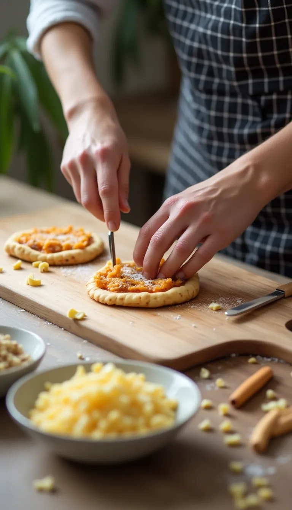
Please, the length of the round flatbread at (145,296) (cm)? Best guess, 12.4 cm.
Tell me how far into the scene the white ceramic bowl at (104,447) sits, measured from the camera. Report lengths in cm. 71.7 cm from the camera.
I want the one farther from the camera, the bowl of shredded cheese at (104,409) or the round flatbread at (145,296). It would be the round flatbread.
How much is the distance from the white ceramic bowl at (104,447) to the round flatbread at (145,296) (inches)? I'd say 13.1 in.
